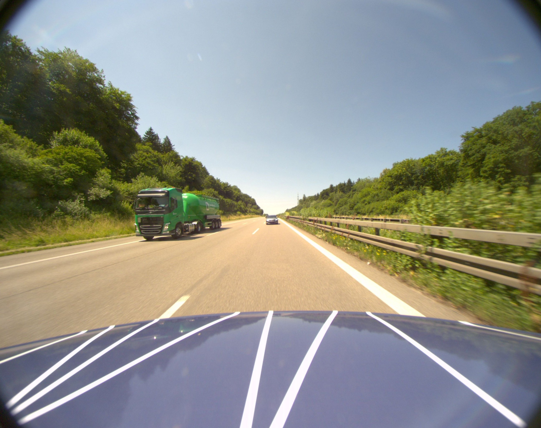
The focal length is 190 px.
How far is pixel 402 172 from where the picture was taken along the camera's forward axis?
182 ft

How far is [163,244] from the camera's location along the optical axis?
11803 millimetres

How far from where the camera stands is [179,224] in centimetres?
1448

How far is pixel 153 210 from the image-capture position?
1268cm

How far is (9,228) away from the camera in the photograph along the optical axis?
40.9ft

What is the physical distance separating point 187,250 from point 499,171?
5513 cm

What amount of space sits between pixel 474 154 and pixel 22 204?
71.6m

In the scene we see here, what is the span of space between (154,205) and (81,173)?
13889 millimetres

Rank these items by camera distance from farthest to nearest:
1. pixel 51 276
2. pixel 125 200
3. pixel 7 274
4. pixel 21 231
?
pixel 125 200 → pixel 21 231 → pixel 7 274 → pixel 51 276

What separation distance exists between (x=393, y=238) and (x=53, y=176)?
27.5 m

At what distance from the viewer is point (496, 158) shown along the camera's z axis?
118 feet

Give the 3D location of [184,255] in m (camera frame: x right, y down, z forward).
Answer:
(-3.78, 1.73, 8.27)

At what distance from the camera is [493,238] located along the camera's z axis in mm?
3141

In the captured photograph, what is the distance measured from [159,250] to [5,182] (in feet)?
49.5

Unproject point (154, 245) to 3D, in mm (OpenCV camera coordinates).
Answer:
(-7368, 1804, 11922)

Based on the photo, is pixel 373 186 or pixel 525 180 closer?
pixel 525 180

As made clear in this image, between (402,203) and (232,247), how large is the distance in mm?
50079

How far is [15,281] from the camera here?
5.50 metres

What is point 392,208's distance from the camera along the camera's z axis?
47393 mm

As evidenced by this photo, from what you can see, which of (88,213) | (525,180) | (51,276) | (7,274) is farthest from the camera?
(525,180)

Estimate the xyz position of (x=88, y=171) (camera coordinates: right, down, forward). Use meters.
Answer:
(-21.62, -5.21, 22.41)

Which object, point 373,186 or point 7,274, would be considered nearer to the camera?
point 7,274

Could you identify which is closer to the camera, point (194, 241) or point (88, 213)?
point (194, 241)
